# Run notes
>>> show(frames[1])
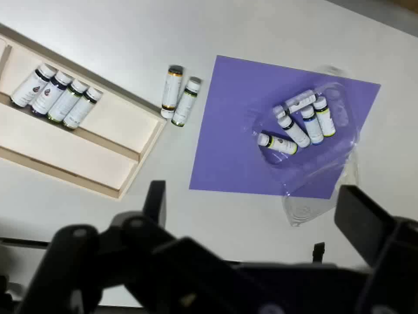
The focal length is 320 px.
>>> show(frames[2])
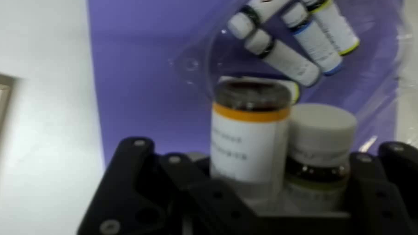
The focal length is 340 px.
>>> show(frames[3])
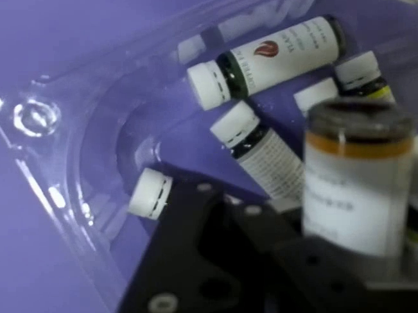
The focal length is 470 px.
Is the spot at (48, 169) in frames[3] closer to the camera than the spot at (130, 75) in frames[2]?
yep
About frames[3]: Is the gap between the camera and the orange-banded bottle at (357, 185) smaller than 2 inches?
nope
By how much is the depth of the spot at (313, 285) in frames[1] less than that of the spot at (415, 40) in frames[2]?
11.8 inches
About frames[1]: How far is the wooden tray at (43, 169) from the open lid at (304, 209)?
21.4 inches
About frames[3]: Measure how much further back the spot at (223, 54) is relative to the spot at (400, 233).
4.8 inches
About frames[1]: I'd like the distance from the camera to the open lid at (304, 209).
28.8 inches
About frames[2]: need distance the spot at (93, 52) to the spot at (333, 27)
8.9 inches
